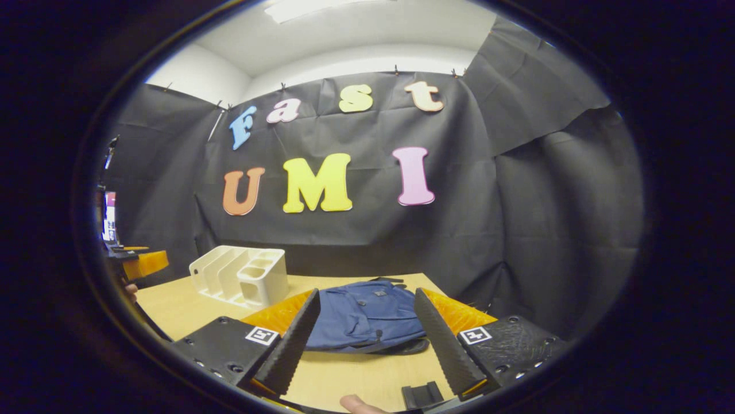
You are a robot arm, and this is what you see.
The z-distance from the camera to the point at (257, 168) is 91.5 cm.
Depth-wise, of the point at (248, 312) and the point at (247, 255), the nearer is the point at (248, 312).
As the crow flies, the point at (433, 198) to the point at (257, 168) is 94.6 cm.
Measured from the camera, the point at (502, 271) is 61.5 cm away.
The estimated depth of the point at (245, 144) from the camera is 94.9 cm.
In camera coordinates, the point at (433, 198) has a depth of 73.5 cm.
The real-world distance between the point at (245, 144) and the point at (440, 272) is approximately 141.0 cm.
